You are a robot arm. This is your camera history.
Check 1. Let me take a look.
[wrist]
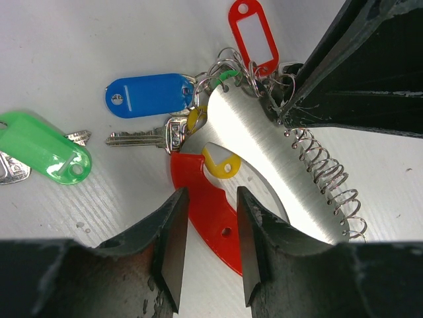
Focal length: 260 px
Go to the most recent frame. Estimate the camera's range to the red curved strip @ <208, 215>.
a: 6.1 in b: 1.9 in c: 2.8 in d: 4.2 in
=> a: 6.1 in
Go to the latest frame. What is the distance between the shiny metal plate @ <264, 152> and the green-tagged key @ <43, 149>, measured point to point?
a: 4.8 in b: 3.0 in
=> a: 4.8 in
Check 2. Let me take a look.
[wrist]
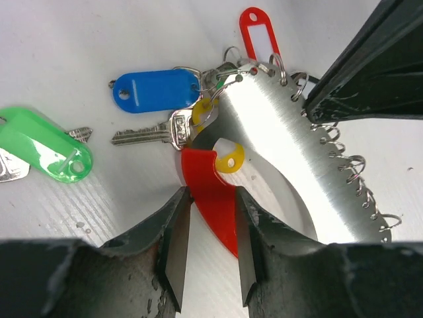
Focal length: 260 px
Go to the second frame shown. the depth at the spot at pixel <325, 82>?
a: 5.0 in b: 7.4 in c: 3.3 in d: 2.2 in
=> a: 5.0 in
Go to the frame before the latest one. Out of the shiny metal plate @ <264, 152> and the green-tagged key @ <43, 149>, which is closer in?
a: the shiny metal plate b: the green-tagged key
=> b: the green-tagged key
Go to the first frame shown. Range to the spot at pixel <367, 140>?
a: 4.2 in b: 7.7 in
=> b: 7.7 in
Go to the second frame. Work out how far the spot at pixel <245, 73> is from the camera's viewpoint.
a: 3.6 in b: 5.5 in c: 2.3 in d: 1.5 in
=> b: 5.5 in
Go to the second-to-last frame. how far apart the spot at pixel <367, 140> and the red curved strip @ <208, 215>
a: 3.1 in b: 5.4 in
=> b: 5.4 in
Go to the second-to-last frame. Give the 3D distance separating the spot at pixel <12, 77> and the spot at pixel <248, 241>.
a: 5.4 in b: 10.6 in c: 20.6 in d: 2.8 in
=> a: 5.4 in
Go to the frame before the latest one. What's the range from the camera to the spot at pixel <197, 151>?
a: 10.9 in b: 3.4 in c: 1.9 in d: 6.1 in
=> d: 6.1 in
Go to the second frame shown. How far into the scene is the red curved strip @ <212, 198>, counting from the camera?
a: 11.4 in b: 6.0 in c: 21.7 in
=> b: 6.0 in
